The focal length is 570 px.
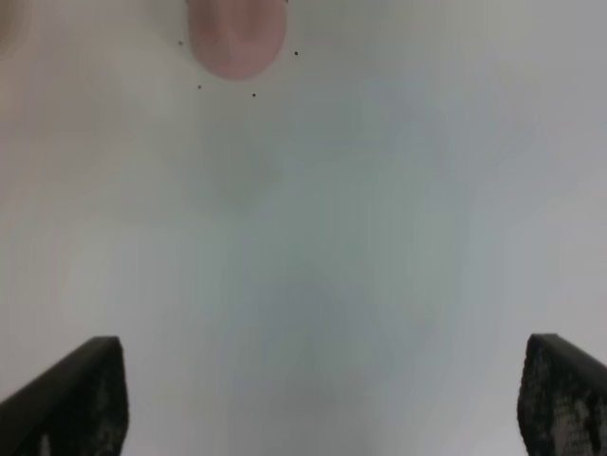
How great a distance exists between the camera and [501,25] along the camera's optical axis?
38.1cm

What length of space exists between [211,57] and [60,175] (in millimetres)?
123

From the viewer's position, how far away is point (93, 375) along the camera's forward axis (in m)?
0.105

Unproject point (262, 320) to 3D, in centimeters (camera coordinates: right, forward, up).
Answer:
(-2.4, 35.0, -5.4)

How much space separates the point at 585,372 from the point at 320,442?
0.262 meters

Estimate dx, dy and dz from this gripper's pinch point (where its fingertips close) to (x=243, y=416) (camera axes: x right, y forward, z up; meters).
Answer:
(-0.039, 0.222, -0.079)

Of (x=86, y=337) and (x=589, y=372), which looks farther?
(x=86, y=337)

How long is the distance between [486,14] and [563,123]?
8.8 centimetres

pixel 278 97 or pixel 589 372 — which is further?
pixel 278 97

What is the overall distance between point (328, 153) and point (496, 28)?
0.140 meters

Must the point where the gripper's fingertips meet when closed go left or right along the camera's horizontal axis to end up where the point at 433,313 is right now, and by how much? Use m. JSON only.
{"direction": "right", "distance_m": 0.076}

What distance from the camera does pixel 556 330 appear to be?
34.4 cm

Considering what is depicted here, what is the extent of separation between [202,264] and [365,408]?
132 millimetres

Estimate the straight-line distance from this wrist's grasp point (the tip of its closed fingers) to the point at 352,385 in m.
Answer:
0.233

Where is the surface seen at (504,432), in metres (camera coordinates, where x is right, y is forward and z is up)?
(0.118, 0.335, -0.116)

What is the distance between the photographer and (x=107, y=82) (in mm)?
383

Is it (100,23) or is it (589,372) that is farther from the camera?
(100,23)

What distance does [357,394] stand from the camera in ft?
1.121

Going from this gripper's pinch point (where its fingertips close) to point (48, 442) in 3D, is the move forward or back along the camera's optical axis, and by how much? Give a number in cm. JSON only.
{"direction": "back", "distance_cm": 3.0}

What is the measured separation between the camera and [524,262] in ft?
1.151

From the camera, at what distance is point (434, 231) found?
1.169ft

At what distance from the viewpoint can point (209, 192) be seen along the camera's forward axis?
36.6cm

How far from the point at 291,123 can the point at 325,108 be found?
0.080 feet

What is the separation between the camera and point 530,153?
0.363 m

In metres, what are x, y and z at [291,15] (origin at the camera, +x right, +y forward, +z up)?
(-0.007, 0.388, 0.145)
